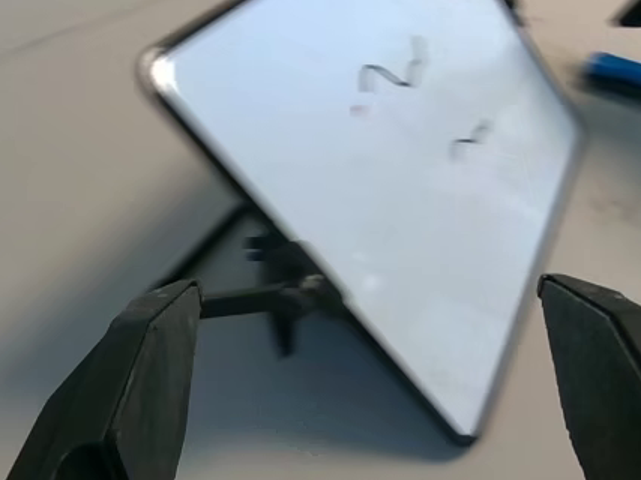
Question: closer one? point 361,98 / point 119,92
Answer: point 361,98

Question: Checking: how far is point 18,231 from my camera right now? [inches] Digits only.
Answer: 11.2

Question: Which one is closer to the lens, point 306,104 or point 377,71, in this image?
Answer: point 306,104

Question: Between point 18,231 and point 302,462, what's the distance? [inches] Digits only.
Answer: 7.0

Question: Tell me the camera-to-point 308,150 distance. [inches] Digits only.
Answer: 9.2

